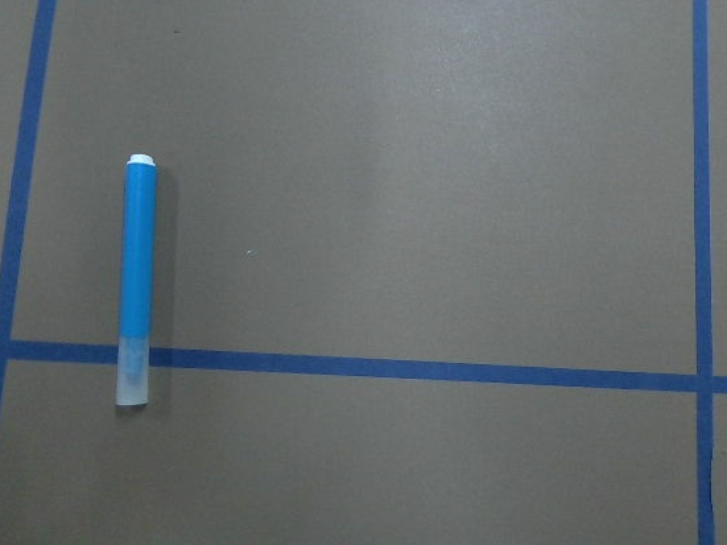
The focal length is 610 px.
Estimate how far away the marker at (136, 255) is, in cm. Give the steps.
True span ~ 13.2 cm
Opposite edges: (131, 405), (141, 154)
Apparent span = sqrt((141 - 131)**2 + (405 - 154)**2) = 251 px
Distance = focal length * true span / apparent span = 610 * 13.2 / 251 = 32.1 cm
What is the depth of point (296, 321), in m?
0.337
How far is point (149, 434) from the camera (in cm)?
32.1
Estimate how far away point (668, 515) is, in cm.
34.2
